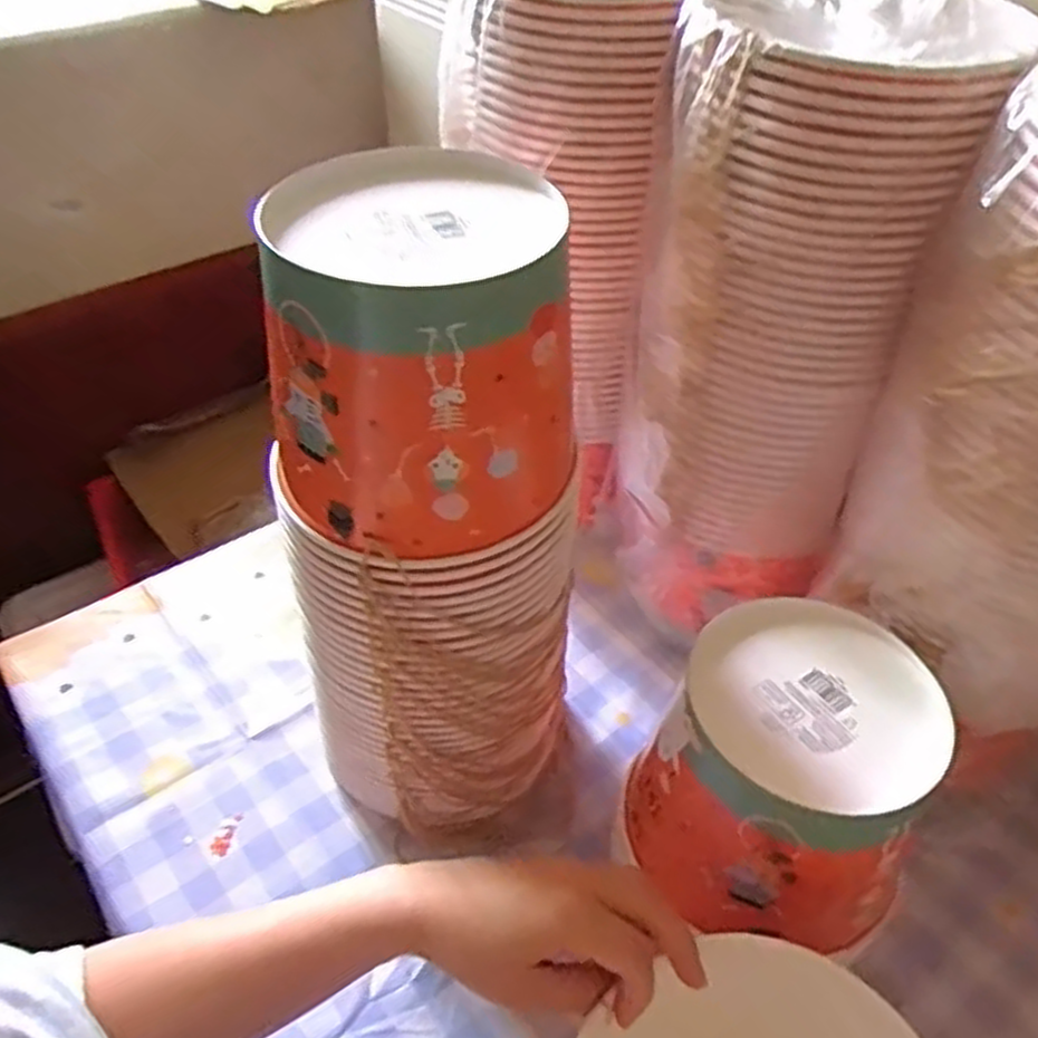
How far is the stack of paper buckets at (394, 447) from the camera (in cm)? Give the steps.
Endpoints: (407, 149), (433, 836)
True span ~ 38.7 cm
Span in pixels = sqrt((433 - 407)**2 + (836 - 149)**2) = 687 px
Focal length ~ 860 px
Distance from the camera = focal length * true span / span in pixels = 860 * 38.7 / 687 = 48.4 cm
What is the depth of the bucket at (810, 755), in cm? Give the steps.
Endpoints: (843, 608), (703, 933)
True span ~ 19.4 cm
Span in pixels = sqrt((843 - 703)**2 + (933 - 608)**2) = 354 px
Distance from the camera = focal length * true span / span in pixels = 860 * 19.4 / 354 = 47.1 cm
